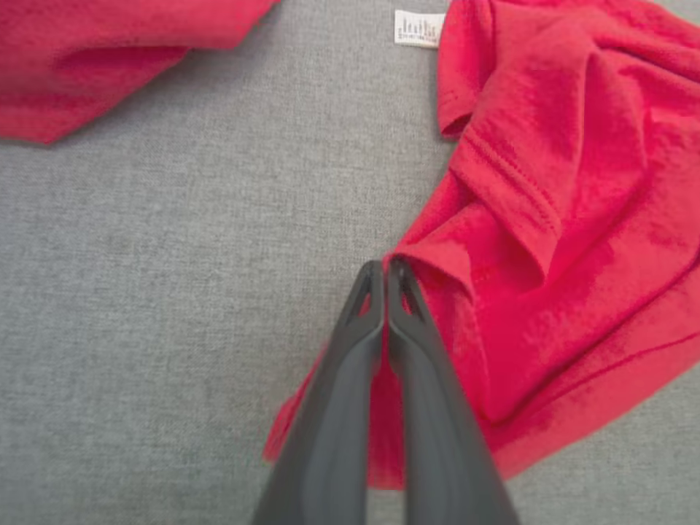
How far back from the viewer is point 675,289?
127 millimetres

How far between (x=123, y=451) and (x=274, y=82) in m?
0.158

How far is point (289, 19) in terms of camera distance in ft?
0.591

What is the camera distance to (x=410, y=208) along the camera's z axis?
0.502 feet

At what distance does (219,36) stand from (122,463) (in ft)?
0.514

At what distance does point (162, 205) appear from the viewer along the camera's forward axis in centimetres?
14.3

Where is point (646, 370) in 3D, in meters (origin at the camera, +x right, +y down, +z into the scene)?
(0.106, 0.039, 0.120)

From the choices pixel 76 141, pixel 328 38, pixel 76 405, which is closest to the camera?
pixel 76 405

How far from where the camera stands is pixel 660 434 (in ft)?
0.462

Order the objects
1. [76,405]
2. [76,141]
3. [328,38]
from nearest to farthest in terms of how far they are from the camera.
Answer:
[76,405] < [76,141] < [328,38]

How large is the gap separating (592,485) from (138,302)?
187mm

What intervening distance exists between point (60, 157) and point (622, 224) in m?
0.233

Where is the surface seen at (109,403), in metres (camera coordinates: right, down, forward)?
(-0.080, 0.047, 0.124)

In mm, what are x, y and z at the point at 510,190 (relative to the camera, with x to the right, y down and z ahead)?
(59, -27, 127)

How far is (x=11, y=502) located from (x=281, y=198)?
0.442 feet

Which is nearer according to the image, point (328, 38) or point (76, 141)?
point (76, 141)

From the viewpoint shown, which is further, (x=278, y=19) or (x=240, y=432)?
(x=278, y=19)

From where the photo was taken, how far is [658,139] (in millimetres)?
160

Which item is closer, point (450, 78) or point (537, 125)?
point (537, 125)

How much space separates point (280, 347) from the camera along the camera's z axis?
0.438ft

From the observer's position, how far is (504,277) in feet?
0.437

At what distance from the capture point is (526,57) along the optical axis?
0.435 ft

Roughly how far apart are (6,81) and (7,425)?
0.114 m
